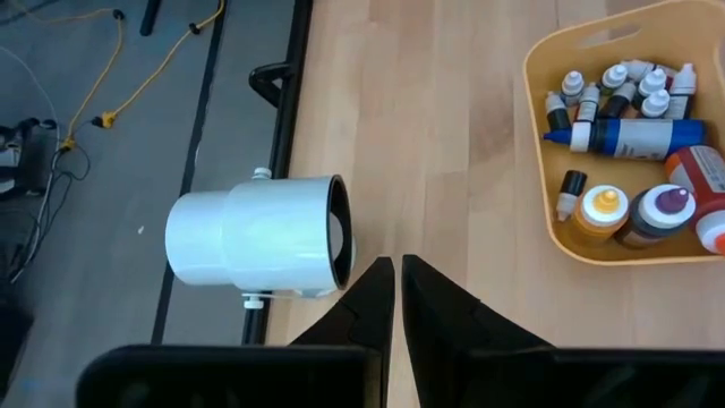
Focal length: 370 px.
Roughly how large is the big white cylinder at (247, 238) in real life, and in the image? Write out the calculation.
Actual span ≈ 17.2 cm
Opposite edges: (164, 241), (351, 235)
Span in pixels = √((351 - 164)² + (241 - 235)²) = 187 px
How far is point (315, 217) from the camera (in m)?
0.297
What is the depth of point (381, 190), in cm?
43.6
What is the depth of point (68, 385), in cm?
175.4
